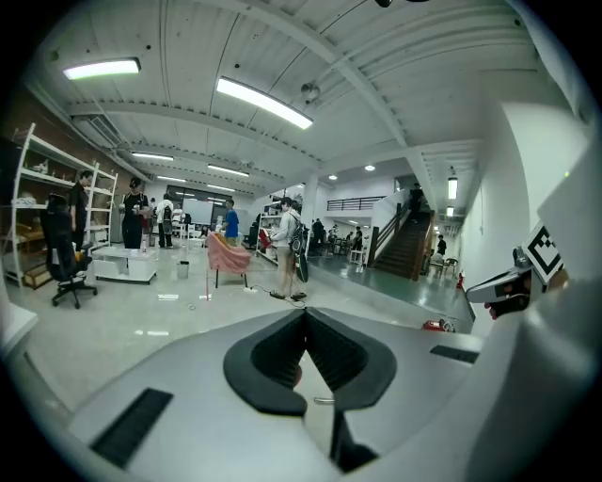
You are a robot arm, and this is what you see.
dist point (192, 264) to point (297, 304)? Report lengths in m. Just the number. 2.63
Which is closer to where the photo was taken from, point (201, 320) or point (174, 266)? point (201, 320)
Work out how far point (378, 160) is from point (428, 270). Report lengths in m. Just the number. 4.21
